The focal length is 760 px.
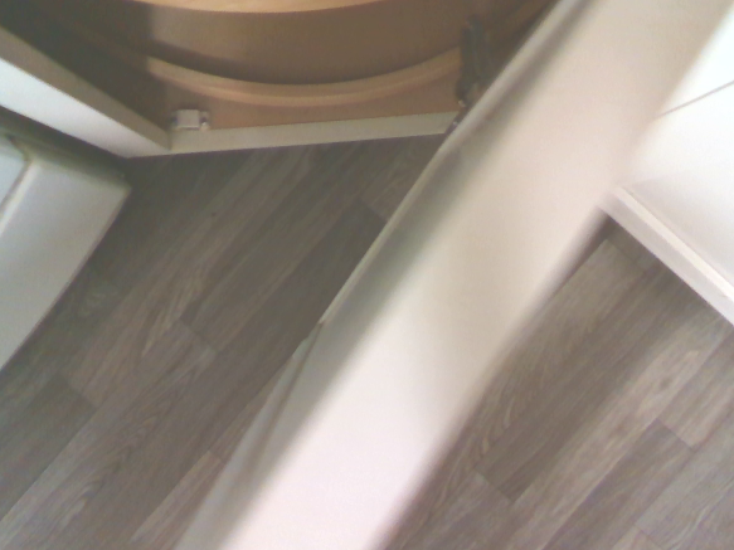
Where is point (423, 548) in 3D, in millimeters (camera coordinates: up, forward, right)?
(-323, 914, 67)

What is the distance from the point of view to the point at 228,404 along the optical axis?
0.91 m

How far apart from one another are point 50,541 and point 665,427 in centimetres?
73.4

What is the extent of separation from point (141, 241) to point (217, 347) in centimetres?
15.2

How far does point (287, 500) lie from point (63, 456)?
34.48 inches

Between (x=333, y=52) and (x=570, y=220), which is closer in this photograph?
(x=570, y=220)

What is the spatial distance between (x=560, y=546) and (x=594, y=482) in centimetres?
8.6

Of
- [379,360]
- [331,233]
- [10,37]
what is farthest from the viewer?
[331,233]

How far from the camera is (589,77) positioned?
0.400 feet

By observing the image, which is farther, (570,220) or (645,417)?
(645,417)

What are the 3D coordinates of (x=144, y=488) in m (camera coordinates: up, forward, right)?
(-0.251, 0.913, -0.261)

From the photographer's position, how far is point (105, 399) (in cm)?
90.7

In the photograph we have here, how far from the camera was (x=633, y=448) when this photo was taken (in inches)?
35.80

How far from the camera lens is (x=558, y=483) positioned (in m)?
0.91

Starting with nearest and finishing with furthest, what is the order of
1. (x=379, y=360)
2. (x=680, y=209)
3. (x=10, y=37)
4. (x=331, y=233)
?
(x=379, y=360) → (x=10, y=37) → (x=680, y=209) → (x=331, y=233)

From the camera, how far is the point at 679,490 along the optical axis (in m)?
0.91

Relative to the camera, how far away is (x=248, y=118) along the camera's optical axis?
80.9 centimetres

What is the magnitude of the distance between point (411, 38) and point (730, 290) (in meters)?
0.41

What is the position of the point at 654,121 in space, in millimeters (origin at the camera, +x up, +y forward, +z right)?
(25, 123, 47)

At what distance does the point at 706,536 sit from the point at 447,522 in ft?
1.02

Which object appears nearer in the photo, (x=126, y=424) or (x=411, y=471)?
(x=411, y=471)

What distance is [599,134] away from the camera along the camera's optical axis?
0.12m

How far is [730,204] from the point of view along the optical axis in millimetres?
604
